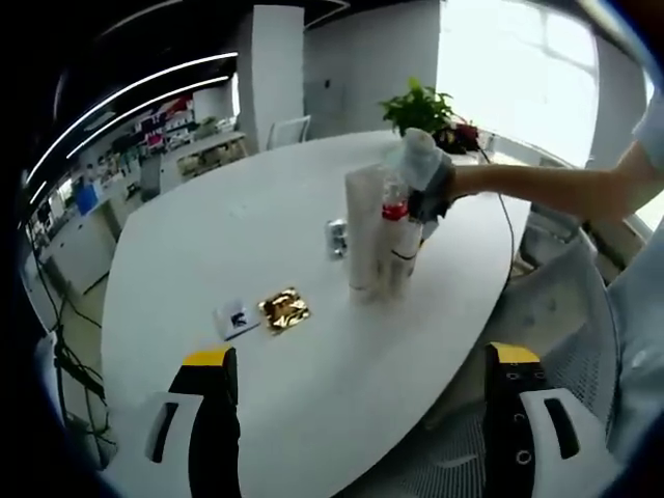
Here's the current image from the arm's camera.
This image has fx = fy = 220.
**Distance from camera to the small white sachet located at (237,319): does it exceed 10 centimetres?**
Yes.

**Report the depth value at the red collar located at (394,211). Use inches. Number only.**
9.9

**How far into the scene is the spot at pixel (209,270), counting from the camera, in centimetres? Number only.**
35.0

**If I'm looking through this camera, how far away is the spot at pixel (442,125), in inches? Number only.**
32.6

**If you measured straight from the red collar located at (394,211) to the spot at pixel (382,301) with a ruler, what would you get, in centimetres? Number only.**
13.2

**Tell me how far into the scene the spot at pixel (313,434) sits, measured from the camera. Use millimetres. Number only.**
171

